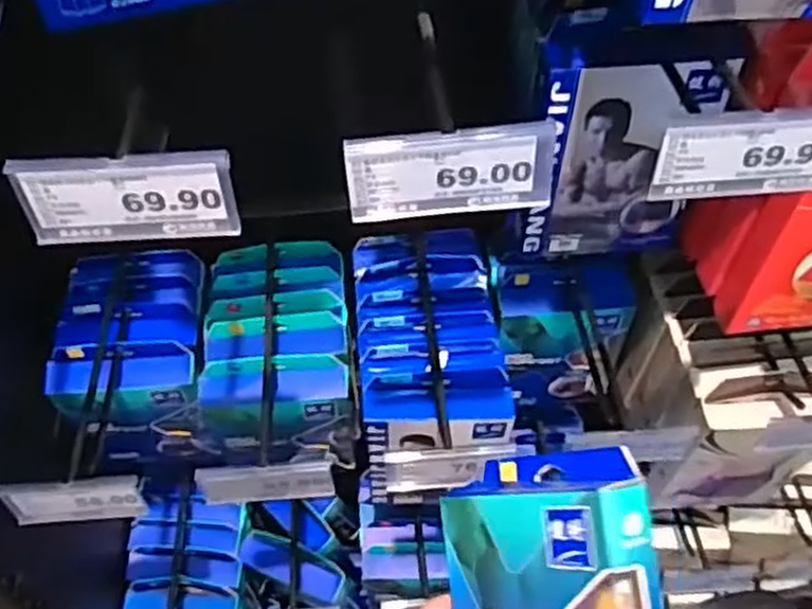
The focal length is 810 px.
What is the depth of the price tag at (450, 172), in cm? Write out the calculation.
Endpoints: (345, 182), (554, 163)
Physical size ~ 10.3 cm
Size in the image = sqrt((554 - 345)**2 + (182 - 163)**2) = 210 px
Depth = focal length * physical size / size in the image = 810 * 10.3 / 210 = 39.7 cm
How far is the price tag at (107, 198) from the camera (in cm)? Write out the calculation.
Endpoints: (18, 203), (234, 192)
Physical size ~ 10.3 cm
Size in the image = sqrt((234 - 18)**2 + (203 - 192)**2) = 216 px
Depth = focal length * physical size / size in the image = 810 * 10.3 / 216 = 38.6 cm
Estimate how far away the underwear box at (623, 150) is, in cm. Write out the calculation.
Endpoints: (540, 103), (737, 103)
Physical size ~ 14.9 cm
Size in the image = 737 - 540 = 197 px
Depth = focal length * physical size / size in the image = 810 * 14.9 / 197 = 61.3 cm
